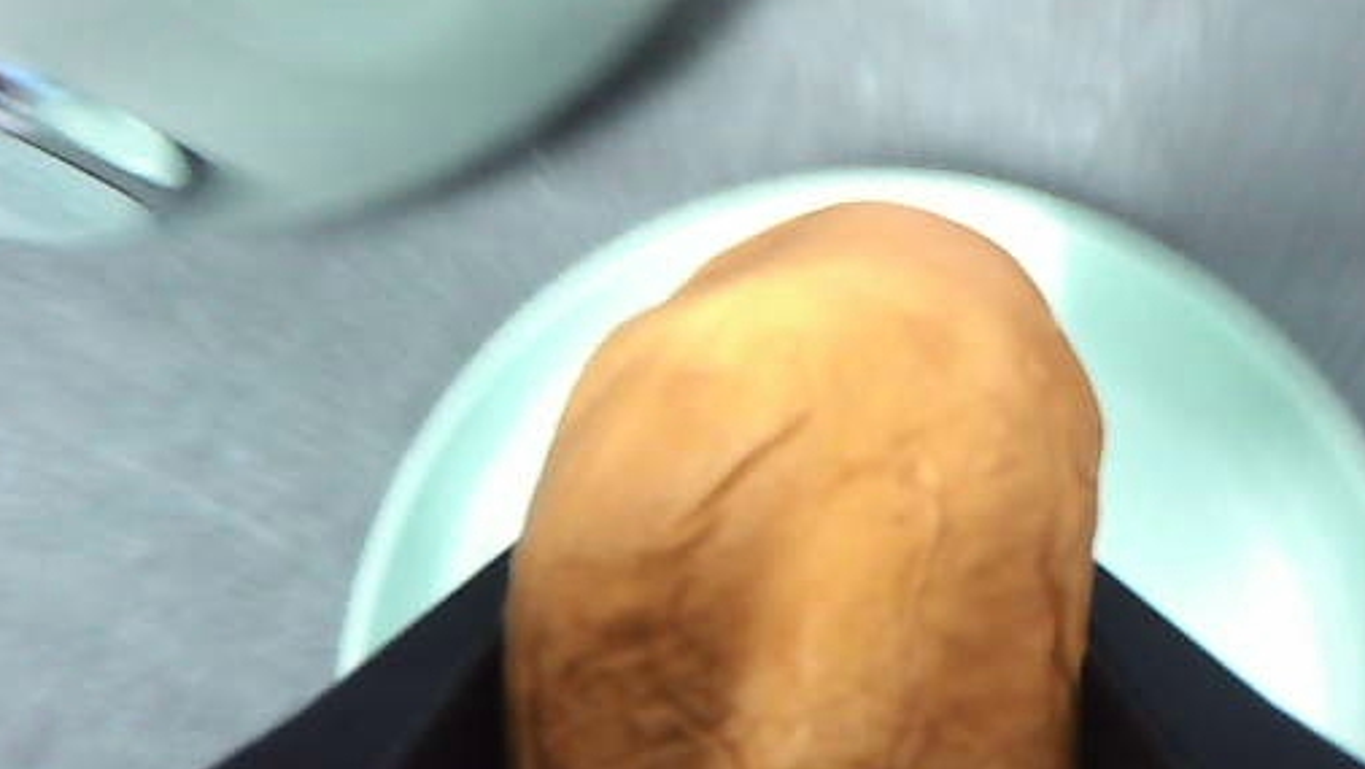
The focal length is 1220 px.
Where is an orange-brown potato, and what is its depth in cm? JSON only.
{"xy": [797, 603], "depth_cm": 8.5}
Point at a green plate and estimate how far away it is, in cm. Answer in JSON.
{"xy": [1253, 514], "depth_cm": 23.5}
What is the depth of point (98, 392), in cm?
28.8
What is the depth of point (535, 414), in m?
0.25
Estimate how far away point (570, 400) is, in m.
0.10
